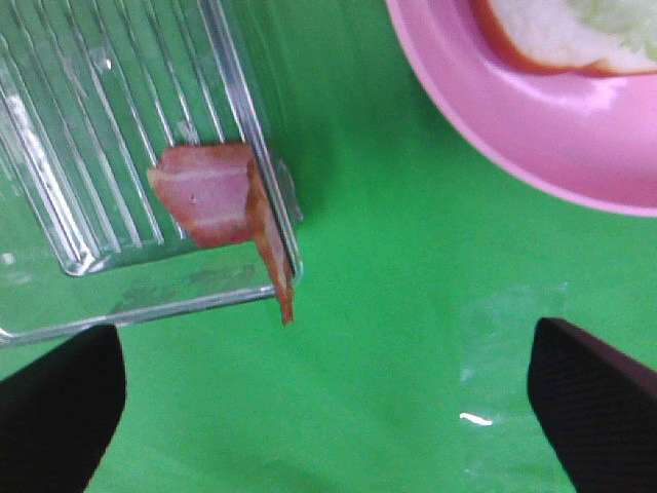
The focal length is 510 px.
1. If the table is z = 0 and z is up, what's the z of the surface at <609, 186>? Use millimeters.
26
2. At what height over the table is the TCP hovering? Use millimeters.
115
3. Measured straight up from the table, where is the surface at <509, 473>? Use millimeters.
0
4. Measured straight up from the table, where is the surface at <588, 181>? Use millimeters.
26
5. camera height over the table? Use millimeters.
217
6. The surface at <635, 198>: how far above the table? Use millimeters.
30
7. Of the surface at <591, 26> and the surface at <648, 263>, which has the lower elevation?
surface at <648, 263>
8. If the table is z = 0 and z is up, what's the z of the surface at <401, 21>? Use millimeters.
34
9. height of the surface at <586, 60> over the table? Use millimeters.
23
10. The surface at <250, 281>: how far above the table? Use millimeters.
40
